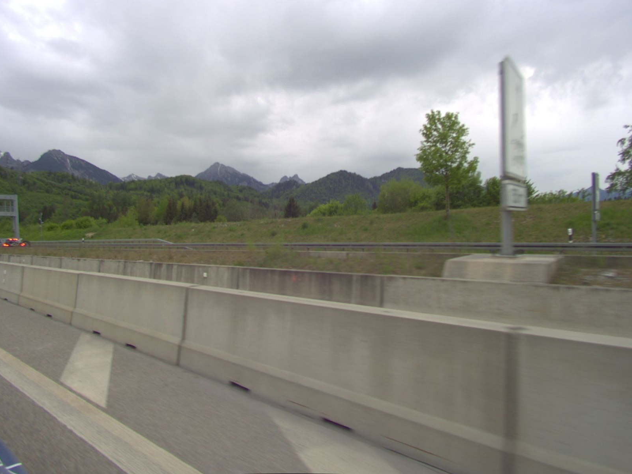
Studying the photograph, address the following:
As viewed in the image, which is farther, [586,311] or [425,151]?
[425,151]

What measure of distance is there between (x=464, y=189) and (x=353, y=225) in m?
8.80

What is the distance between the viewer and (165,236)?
4521 cm

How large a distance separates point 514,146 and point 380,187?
3118cm

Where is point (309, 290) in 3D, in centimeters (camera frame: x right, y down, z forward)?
(-13, 97, 731)

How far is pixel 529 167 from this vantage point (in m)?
6.47

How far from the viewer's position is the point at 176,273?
394 inches

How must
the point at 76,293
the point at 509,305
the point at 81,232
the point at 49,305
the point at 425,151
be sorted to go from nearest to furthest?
the point at 509,305 < the point at 76,293 < the point at 49,305 < the point at 425,151 < the point at 81,232

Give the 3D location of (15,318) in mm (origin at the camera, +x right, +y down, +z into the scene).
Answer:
(-5901, 1552, 7442)

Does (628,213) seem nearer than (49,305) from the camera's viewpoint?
No

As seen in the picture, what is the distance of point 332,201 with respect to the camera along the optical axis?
3918 cm

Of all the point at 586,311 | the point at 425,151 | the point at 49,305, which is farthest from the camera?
the point at 425,151

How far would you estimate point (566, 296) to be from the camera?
491 centimetres

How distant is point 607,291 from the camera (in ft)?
15.3

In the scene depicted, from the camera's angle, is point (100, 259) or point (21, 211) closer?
point (100, 259)

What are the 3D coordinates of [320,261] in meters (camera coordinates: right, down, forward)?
(0.08, 0.50, 8.45)

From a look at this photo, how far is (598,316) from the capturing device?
471 cm

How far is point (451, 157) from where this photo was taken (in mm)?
26174

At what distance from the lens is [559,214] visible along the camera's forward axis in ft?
75.7

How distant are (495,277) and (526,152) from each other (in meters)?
2.23

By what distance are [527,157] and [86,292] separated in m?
7.48

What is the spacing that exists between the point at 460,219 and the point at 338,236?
338 inches

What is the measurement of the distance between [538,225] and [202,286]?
20.3m
